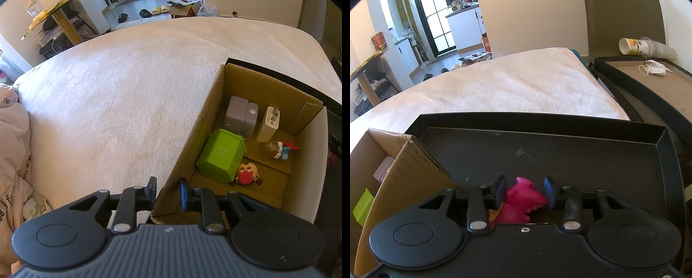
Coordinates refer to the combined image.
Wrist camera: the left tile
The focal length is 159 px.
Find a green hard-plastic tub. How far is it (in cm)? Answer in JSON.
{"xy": [220, 157], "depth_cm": 16.1}
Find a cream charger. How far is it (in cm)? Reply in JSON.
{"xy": [269, 125], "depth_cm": 16.3}
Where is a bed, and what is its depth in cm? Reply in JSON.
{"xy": [120, 90], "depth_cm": 31.0}
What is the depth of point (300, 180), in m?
0.134
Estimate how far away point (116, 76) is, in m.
0.334
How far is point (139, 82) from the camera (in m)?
0.306
